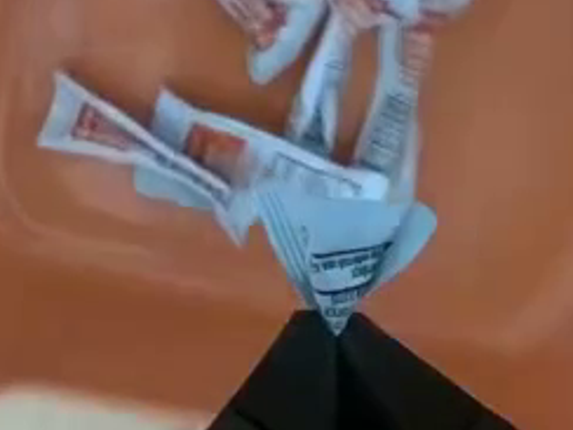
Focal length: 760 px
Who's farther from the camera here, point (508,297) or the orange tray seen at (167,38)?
Point (508,297)
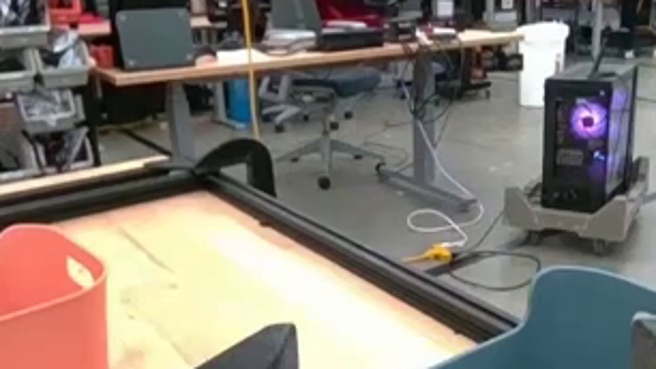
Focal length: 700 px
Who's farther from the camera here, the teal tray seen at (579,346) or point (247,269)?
Point (247,269)
